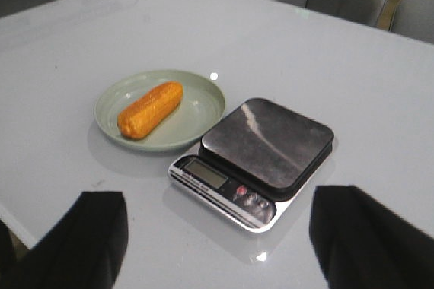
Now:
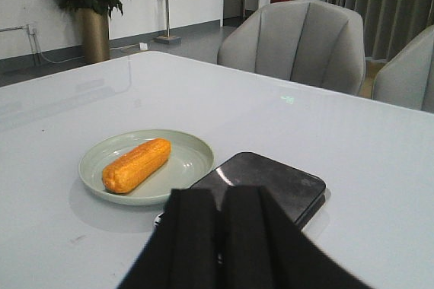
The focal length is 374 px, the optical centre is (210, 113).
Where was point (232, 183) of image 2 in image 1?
[243, 132]
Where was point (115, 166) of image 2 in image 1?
[129, 112]
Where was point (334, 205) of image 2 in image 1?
[341, 152]
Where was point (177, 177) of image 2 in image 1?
[189, 122]
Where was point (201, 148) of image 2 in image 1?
[212, 91]
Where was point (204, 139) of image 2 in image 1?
[215, 81]
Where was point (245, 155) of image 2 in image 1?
[256, 102]
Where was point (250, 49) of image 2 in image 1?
out of view
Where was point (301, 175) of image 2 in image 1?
[310, 124]
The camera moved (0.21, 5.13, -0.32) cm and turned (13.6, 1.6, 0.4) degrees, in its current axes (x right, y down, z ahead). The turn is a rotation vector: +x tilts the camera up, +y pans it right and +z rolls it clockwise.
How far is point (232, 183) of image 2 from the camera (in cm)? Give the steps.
Same point in image 1: (243, 132)
Lens distortion: small
With the camera's turn undone = (243, 132) rotated by (-13.6, -1.6, -0.4) degrees = (234, 223)
Shift in y = 223 - 183 = 40 px
Pixels from centre = 223 - 113 = 110 px
Depth = (focal length * move down - pixels from centre * move ahead) / shift = (374 * 5.13 - 110 * (-0.32)) / 40 = (1918.62 - (-35.2)) / 40 = 1953.82 / 40 = 48.8 cm
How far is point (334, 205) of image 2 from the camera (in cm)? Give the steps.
Same point in image 1: (341, 152)
Lens distortion: small
With the camera's turn undone = (341, 152) rotated by (-13.6, -1.6, -0.4) degrees = (337, 244)
Shift in y = 244 - 205 = 39 px
Pixels from centre = 244 - 113 = 131 px
Depth = (focal length * move down - pixels from centre * move ahead) / shift = (374 * 5.13 - 131 * (-0.32)) / 39 = (1918.62 - (-41.92)) / 39 = 1960.54 / 39 = 50.3 cm
